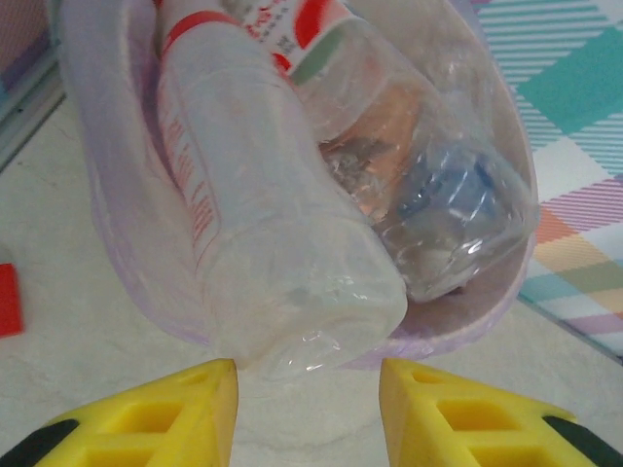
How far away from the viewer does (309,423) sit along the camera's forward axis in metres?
0.446

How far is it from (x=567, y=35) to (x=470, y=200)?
0.702ft

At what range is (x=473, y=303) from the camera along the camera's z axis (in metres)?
0.222

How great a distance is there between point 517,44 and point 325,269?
361 mm

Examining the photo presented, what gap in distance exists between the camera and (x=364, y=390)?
1.620 feet

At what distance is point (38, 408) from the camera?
1.093 ft

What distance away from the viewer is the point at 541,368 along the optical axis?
67.8 centimetres

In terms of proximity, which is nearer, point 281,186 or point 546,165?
point 281,186

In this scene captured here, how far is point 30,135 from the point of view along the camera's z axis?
0.392 metres

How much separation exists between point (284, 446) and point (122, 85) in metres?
0.409

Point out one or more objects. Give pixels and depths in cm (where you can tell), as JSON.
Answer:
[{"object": "clear bottle", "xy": [263, 244]}, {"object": "crumpled bottle", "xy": [448, 214], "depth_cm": 23.6}]

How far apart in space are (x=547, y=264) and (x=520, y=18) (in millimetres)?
432

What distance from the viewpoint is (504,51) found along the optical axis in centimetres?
35.2

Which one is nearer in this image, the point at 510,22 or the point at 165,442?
the point at 165,442

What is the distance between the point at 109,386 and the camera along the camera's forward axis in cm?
36.2

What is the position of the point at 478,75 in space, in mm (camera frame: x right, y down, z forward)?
(122, -113, 269)

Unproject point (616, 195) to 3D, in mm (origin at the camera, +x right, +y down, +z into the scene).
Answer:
(376, -48, 458)

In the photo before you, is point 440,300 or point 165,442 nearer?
point 165,442
